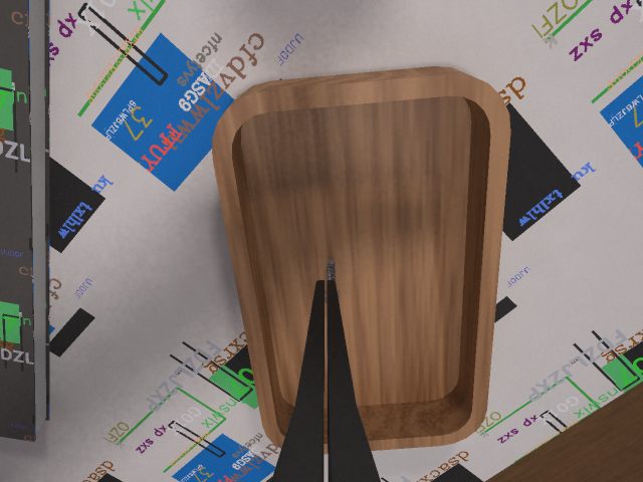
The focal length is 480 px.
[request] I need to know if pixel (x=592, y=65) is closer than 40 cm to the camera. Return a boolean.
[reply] True
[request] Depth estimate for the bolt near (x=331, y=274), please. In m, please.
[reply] 0.230 m.
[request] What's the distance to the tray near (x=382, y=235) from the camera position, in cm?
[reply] 22.8 cm.
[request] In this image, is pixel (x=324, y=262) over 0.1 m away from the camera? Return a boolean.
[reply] True
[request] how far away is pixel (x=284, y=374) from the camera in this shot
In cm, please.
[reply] 26.3 cm.
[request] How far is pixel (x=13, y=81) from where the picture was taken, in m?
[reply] 0.183 m.
